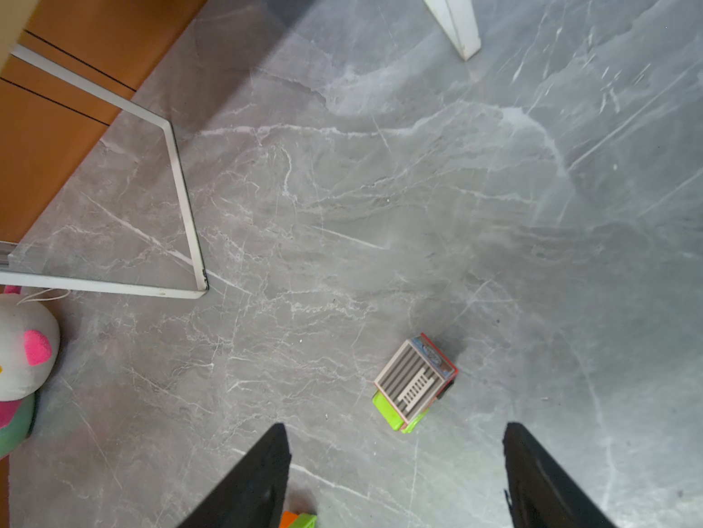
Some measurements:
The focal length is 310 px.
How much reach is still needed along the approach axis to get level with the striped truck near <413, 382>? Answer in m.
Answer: 0.048 meters along the approach axis.
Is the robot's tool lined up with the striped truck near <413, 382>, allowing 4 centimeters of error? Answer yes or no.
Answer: Yes
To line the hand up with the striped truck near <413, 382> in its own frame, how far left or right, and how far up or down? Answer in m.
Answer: It's 0.007 meters right and 0.027 meters down in the gripper's frame.
